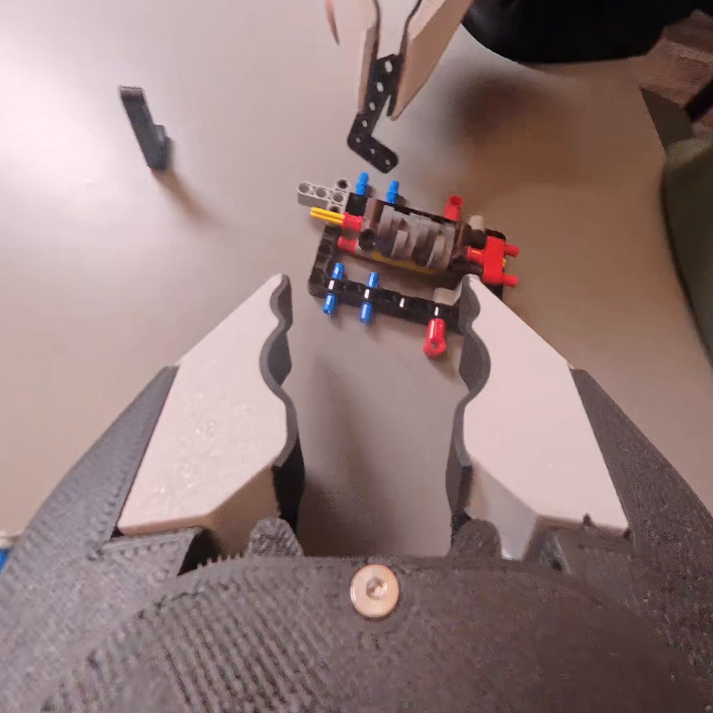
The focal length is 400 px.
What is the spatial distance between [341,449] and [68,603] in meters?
0.108

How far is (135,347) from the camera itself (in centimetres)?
16.0

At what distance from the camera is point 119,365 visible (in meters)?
0.157

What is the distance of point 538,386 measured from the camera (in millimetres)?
86

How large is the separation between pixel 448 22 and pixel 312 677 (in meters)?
0.171

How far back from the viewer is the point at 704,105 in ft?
1.908

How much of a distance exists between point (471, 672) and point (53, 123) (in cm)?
25.0

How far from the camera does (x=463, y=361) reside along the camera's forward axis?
111 mm

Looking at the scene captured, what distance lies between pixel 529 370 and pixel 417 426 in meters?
0.084

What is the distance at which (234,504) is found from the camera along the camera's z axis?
0.068m

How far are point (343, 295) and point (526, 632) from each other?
14.0cm

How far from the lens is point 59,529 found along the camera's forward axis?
6.6 cm

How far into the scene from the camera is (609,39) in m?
0.266

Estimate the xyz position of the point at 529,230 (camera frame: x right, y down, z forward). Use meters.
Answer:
(0.097, -0.071, 0.212)

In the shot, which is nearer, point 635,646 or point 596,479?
point 635,646

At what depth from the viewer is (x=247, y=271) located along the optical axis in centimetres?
17.7

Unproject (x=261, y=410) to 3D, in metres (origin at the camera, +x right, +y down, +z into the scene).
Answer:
(-0.019, 0.010, 0.083)

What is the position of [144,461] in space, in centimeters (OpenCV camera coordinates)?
(-3.7, 1.8, 7.5)

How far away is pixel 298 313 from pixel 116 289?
0.073 m
